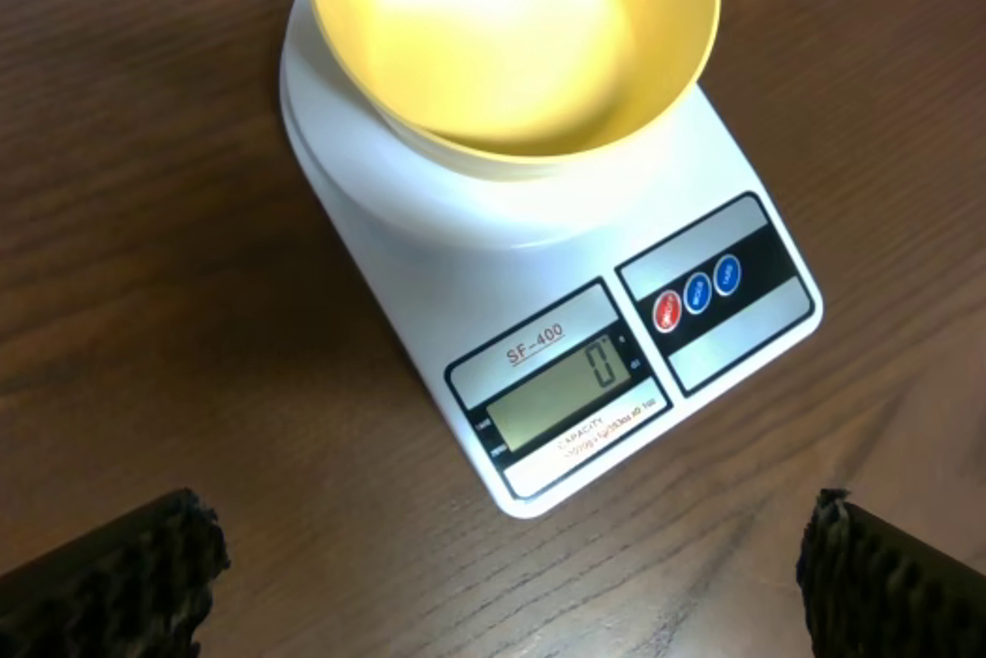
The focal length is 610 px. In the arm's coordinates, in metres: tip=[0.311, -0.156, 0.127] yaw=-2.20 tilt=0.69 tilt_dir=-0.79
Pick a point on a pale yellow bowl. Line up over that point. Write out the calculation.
Pale yellow bowl: at (521, 72)
Spot straight below the gripper: (460, 489)
Gap right in the image ≈ 0.014 m
Gap up in the image ≈ 0.144 m
Image right, in the arm's axes = (cos(yaw), sin(yaw)) = (cos(-2.20), sin(-2.20)) = (-0.589, -0.808)
Image up, in the arm's axes = (-sin(yaw), cos(yaw)) = (0.808, -0.589)
Move = gap right * image right + gap up * image up = 0.014 * (-0.589, -0.808) + 0.144 * (0.808, -0.589) = (0.108, -0.096) m
New position = tip + move = (0.311, -0.156) + (0.108, -0.096) = (0.419, -0.252) m
Distance to move = sqrt(0.108^2 + (-0.096)^2) = 0.144 m
Lined up before the move (within 0.02 m)? 0.144 >= 0.02, so no
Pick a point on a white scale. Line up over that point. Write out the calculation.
White scale: at (579, 329)
Spot straight below the gripper: (460, 489)
Gap right in the image ≈ 0.040 m
Gap up in the image ≈ 0.057 m
Image right, in the arm's axes = (cos(yaw), sin(yaw)) = (cos(-2.20), sin(-2.20)) = (-0.589, -0.808)
Image up, in the arm's axes = (-sin(yaw), cos(yaw)) = (0.808, -0.589)
Move = gap right * image right + gap up * image up = 0.040 * (-0.589, -0.808) + 0.057 * (0.808, -0.589) = (0.022, -0.066) m
New position = tip + move = (0.311, -0.156) + (0.022, -0.066) = (0.333, -0.222) m
Distance to move = sqrt(0.022^2 + (-0.066)^2) = 0.070 m
Lined up before the move (within 0.02 m)? 0.070 >= 0.02, so no
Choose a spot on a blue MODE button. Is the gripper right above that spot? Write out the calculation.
Blue MODE button: at (729, 264)
Spot straight below the gripper: (460, 489)
Gap right in the image ≈ 0.099 m
Gap up in the image ≈ 0.086 m
Image right, in the arm's axes = (cos(yaw), sin(yaw)) = (cos(-2.20), sin(-2.20)) = (-0.589, -0.808)
Image up, in the arm's axes = (-sin(yaw), cos(yaw)) = (0.808, -0.589)
Move = gap right * image right + gap up * image up = 0.099 * (-0.589, -0.808) + 0.086 * (0.808, -0.589) = (0.011, -0.131) m
New position = tip + move = (0.311, -0.156) + (0.011, -0.131) = (0.322, -0.287) m
Distance to move = sqrt(0.011^2 + (-0.131)^2) = 0.131 m
Lined up (within 0.02 m)? 0.131 >= 0.02, so no
